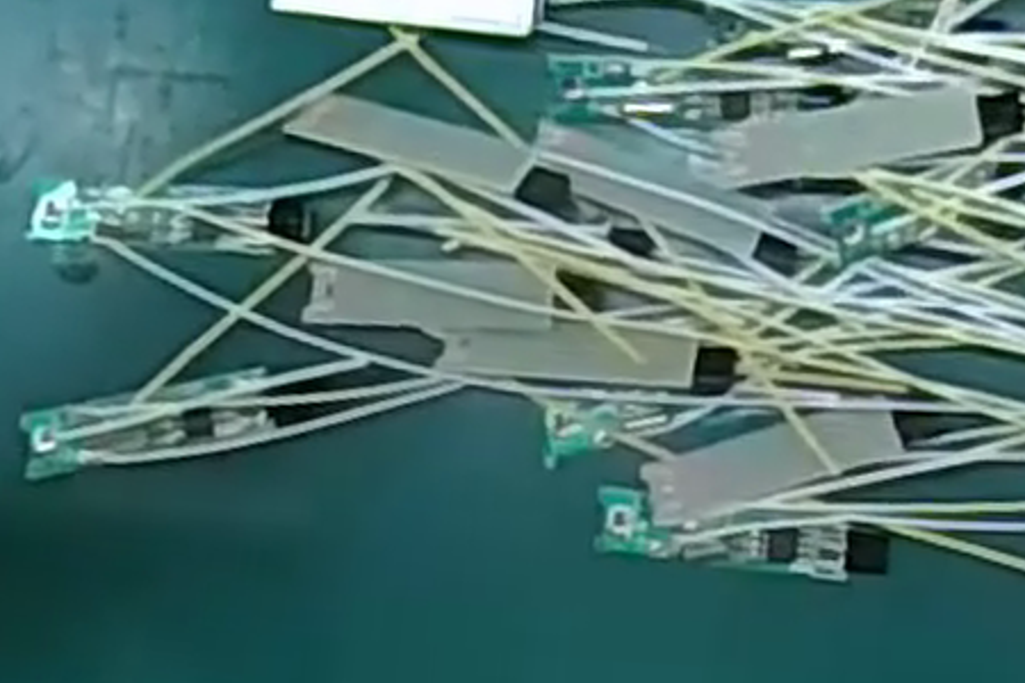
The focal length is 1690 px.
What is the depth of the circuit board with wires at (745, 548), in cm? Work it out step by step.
Edges: (598, 517), (889, 561)
Real span ≈ 3.7 cm
Span in the image = √((889 - 598)² + (561 - 517)²) = 294 px
Depth = focal length · real span / span in the image = 1690 · 3.7 / 294 = 21.3 cm
